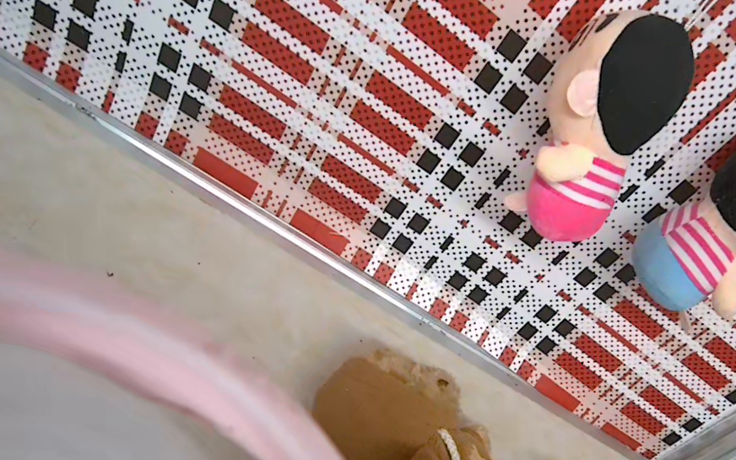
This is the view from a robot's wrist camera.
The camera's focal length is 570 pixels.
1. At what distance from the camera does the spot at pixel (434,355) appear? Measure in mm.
653mm
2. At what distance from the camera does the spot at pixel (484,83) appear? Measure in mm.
544mm
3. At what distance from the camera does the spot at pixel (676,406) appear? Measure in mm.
688mm
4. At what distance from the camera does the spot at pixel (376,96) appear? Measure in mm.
577mm
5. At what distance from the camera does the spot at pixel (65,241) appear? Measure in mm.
505mm
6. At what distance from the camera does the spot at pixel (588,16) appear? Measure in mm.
493mm
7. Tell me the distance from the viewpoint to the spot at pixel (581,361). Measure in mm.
684mm
